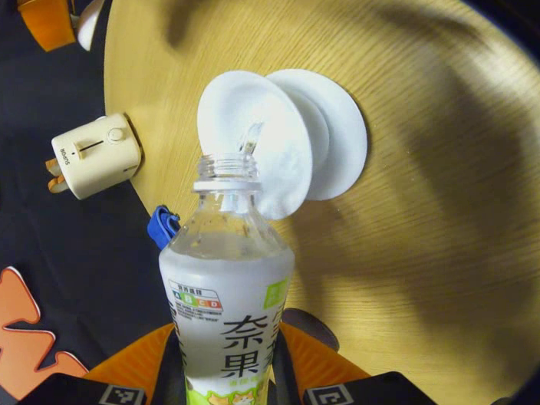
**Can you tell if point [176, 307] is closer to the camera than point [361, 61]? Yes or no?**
yes

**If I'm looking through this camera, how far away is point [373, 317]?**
192 mm

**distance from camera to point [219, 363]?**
86 mm

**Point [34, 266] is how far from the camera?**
339 mm

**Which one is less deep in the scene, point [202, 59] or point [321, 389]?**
point [321, 389]

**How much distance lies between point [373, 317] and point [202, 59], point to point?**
333 mm

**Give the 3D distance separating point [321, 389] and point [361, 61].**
185 mm

